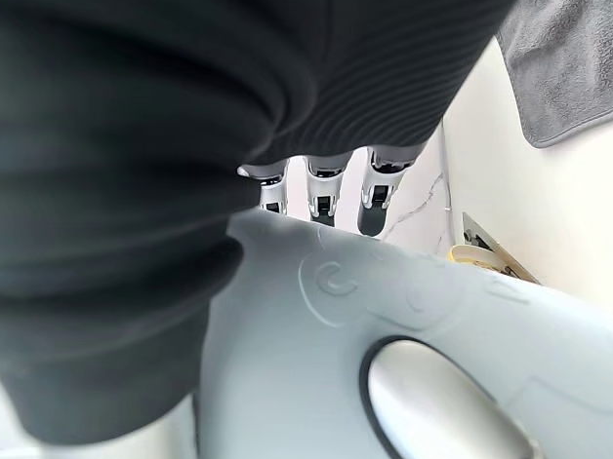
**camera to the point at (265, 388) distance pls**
76 millimetres

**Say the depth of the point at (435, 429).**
65 millimetres

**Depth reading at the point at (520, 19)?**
398 millimetres

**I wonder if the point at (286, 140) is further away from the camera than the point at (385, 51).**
yep

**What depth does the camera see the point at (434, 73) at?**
78 millimetres

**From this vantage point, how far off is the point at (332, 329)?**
87 millimetres

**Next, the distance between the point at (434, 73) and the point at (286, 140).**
41 millimetres

